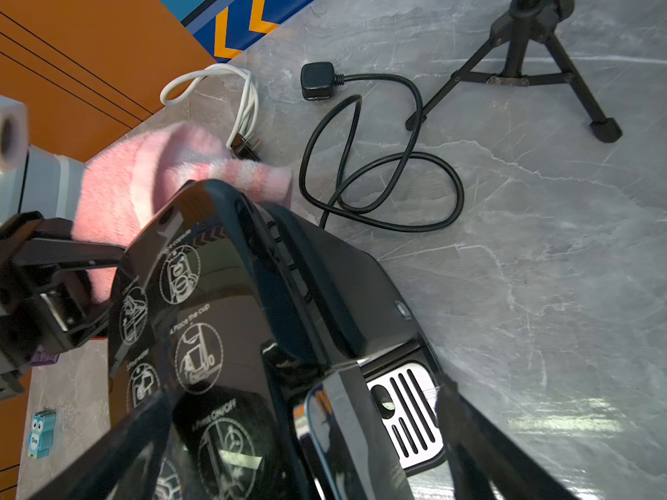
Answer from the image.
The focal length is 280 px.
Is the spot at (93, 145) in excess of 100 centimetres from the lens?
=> nope
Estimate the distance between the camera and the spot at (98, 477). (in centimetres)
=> 5.6 centimetres
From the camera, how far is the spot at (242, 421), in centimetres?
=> 8.8 centimetres
